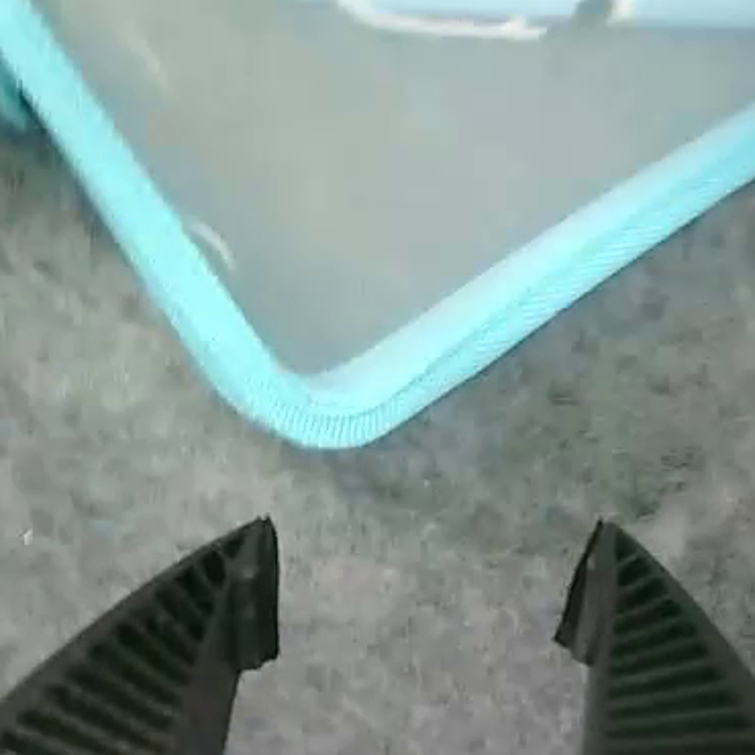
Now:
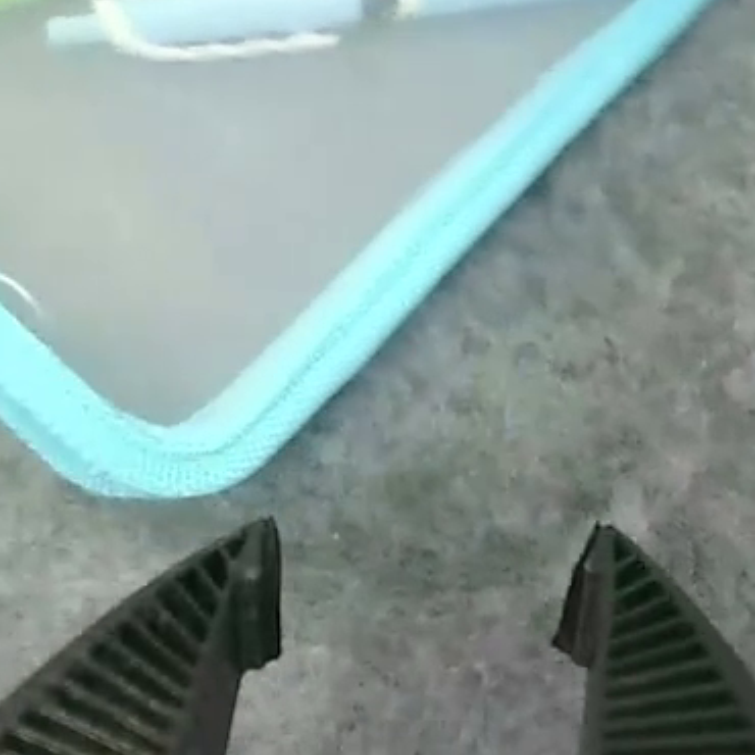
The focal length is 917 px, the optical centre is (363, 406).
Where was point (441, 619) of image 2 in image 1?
[494, 572]
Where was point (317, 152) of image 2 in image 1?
[495, 141]
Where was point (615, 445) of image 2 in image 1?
[679, 460]
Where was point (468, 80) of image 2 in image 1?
[654, 96]
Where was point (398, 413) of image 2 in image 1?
[504, 392]
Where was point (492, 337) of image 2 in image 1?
[603, 343]
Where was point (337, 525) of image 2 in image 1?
[429, 474]
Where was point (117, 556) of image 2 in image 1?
[249, 462]
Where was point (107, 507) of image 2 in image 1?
[249, 421]
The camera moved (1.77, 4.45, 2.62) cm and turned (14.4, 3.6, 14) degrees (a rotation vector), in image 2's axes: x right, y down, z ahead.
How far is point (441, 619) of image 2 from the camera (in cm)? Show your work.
Same point in image 1: (494, 572)
Lens distortion: small
With the camera's turn undone = (494, 572) rotated by (-14.4, -3.6, -14) degrees = (512, 788)
Disparity in y = 788 - 619 = 169 px
Pixels from centre = 788 - 406 = 382 px
Depth = (focal length * move down - pixels from centre * move ahead) / disparity = (917 * 4.45 - 382 * 2.62) / 169 = (4080.65 - 1000.84) / 169 = 3079.81 / 169 = 18.2 cm
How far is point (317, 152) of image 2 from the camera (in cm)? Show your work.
Same point in image 1: (495, 141)
Lens distortion: small
With the camera's turn undone = (495, 141) rotated by (-14.4, -3.6, -14) degrees = (395, 361)
Disparity in y = 361 - 152 = 209 px
Pixels from centre = 361 - 406 = -45 px
Depth = (focal length * move down - pixels from centre * move ahead) / disparity = (917 * 4.45 - (-45) * 2.62) / 209 = (4080.65 - (-117.9)) / 209 = 4198.55 / 209 = 20.1 cm
